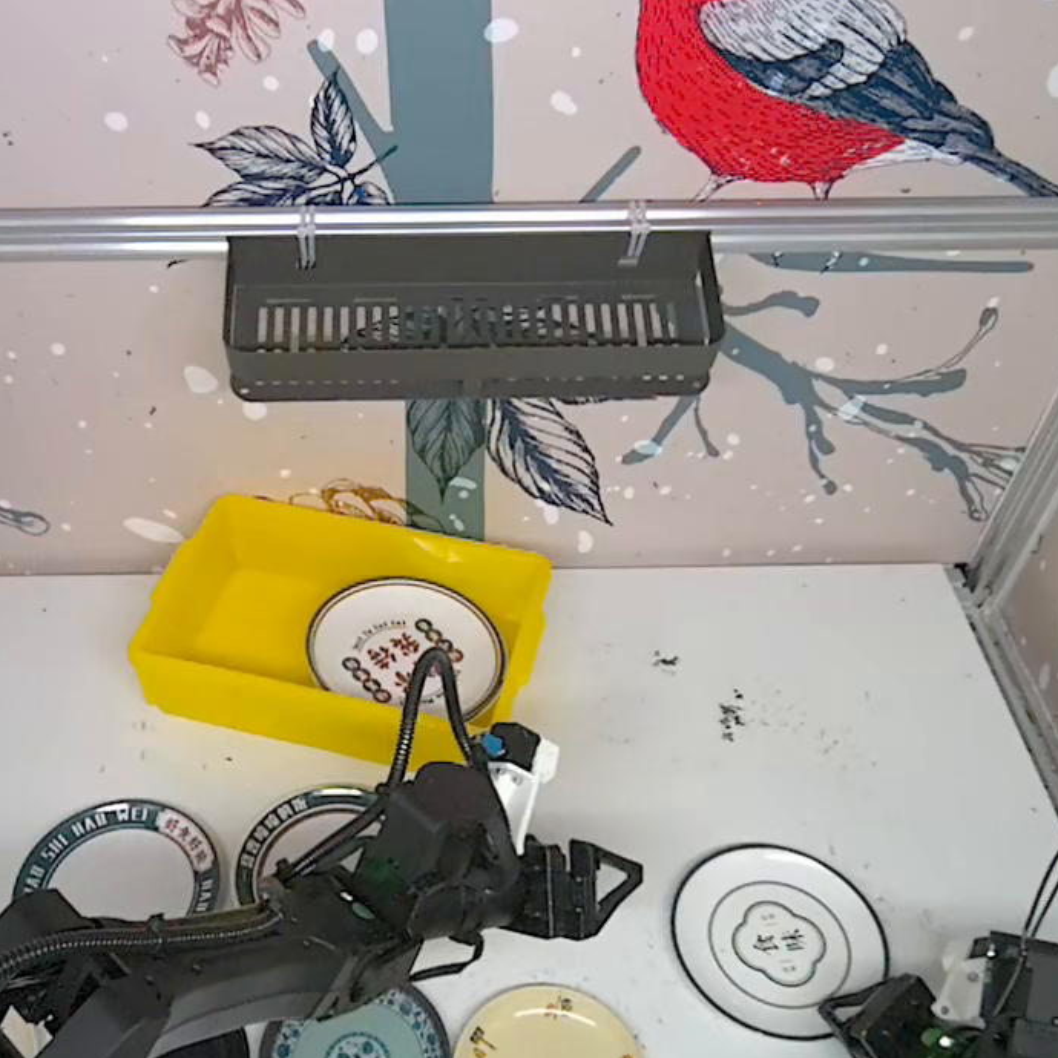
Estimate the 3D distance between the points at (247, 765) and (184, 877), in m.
0.139
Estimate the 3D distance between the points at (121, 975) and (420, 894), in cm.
23.4
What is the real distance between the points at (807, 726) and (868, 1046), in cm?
39.9
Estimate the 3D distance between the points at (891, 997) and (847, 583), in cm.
57.5
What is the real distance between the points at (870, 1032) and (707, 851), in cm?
24.3
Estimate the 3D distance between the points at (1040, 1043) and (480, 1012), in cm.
39.5
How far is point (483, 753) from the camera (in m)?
0.789
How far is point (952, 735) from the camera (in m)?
1.112
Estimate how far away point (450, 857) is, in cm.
70.3
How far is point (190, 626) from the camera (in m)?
1.190
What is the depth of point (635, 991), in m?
0.932
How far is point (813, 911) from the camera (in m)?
0.972
